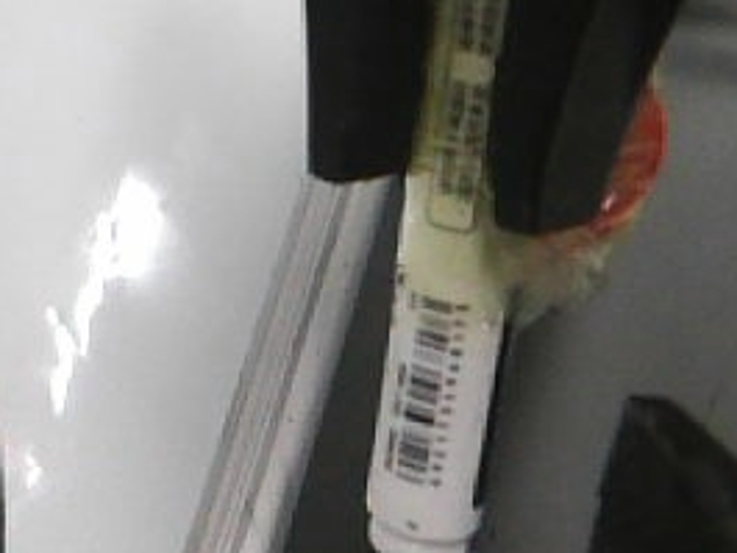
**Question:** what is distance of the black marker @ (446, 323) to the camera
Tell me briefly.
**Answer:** Roughly 14.2 cm from the viewpoint.

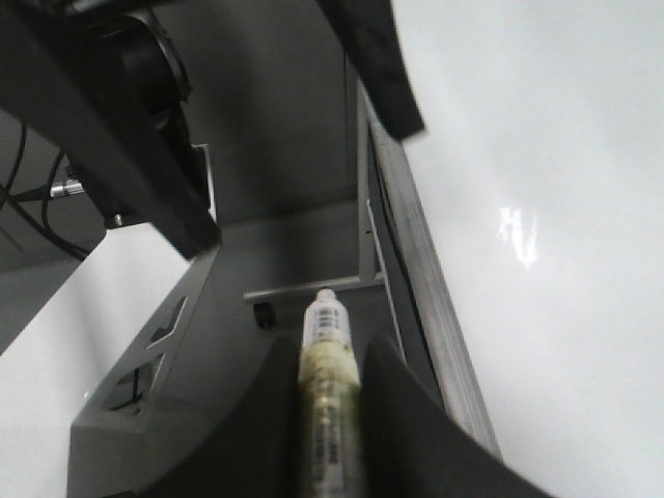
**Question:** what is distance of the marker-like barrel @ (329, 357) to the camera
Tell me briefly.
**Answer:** Roughly 10.2 cm from the viewpoint.

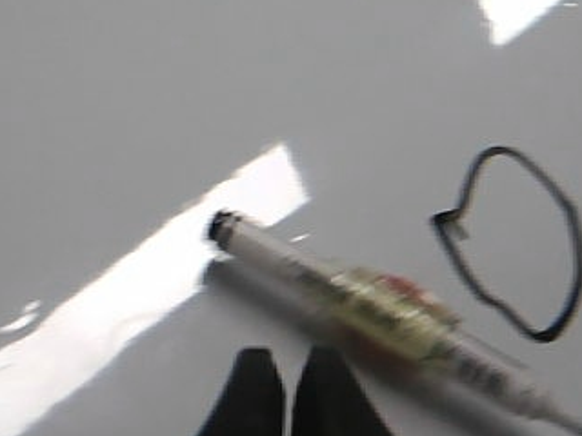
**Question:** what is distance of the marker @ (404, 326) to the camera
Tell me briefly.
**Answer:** Roughly 27.7 cm from the viewpoint.

